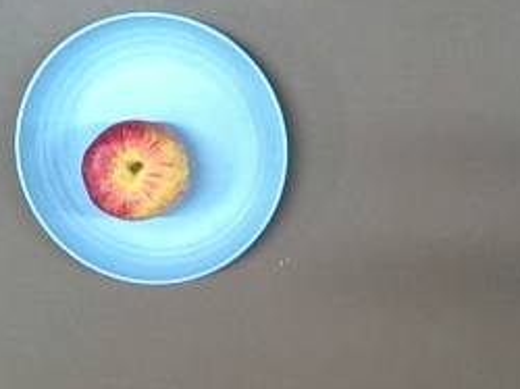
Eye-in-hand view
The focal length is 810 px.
Of the two objects the apple @ (136, 165) and the blue plate @ (148, 65), which is shorter lengthwise in real life? Answer: apple
To bring the blue plate @ (148, 65) over to the apple @ (136, 165), does the robot need to move it down or up in the image? Answer: down
Tell me: right or left, which way does the apple @ (136, 165) have to move to be centred across the width of the photo? Answer: right
